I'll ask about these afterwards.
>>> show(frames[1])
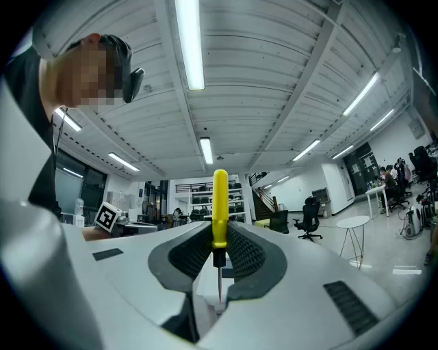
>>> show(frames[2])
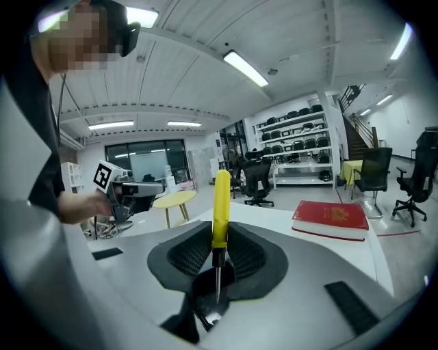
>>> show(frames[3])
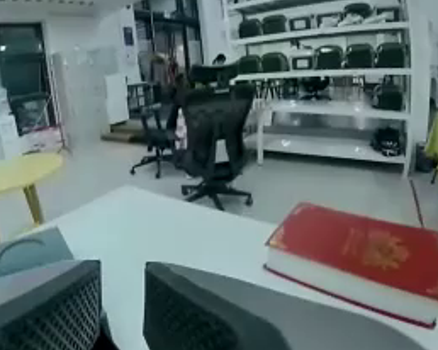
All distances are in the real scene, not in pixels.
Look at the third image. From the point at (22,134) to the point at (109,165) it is 2.3 m.
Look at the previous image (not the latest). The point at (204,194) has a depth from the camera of 3.7 m.
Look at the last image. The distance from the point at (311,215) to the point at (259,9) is 3.3 m.
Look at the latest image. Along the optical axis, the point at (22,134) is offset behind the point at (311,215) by 3.4 m.
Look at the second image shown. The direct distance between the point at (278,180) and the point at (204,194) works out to 2.6 m.
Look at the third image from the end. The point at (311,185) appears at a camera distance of 4.1 m.
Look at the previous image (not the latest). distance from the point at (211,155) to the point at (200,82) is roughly 3.9 m
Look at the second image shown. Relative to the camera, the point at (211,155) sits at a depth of 5.6 m.
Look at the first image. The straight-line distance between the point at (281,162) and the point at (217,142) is 3.4 m.
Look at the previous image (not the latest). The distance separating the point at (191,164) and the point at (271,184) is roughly 3.7 m.
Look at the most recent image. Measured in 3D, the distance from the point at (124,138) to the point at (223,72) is 3.3 m.
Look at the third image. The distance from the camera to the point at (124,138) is 4.4 m.
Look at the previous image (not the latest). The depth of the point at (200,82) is 1.9 m.
